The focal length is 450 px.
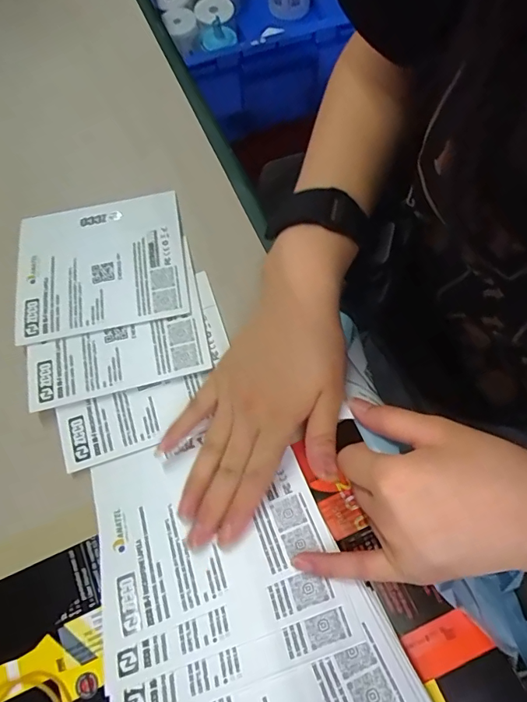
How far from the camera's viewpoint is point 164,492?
27.0cm

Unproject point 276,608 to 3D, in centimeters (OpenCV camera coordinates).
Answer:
(0.7, 12.7, 22.0)

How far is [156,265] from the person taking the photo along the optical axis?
0.330m

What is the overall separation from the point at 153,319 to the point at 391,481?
18.7cm

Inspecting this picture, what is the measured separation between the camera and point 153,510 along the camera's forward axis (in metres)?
0.265

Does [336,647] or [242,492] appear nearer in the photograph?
[336,647]

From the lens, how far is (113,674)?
8.36 inches

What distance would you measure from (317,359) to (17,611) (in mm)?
227

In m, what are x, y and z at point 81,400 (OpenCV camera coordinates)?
(-0.118, 0.032, 0.296)

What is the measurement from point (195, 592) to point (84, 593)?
0.080m

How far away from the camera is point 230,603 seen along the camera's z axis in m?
0.224

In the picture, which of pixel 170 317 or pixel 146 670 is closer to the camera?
pixel 146 670

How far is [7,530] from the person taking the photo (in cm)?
66.4

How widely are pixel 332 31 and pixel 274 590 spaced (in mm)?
678

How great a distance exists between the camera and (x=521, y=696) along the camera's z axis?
22.9 centimetres

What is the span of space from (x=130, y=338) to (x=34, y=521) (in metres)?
0.509

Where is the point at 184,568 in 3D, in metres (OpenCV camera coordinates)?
(-0.042, 0.115, 0.238)

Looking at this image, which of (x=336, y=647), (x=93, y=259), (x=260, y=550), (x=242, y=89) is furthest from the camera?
(x=242, y=89)

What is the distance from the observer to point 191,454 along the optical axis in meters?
0.282

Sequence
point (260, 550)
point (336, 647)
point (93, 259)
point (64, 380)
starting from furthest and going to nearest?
1. point (93, 259)
2. point (64, 380)
3. point (260, 550)
4. point (336, 647)

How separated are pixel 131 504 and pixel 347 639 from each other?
13.9 centimetres

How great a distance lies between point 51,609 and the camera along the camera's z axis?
10.30 inches
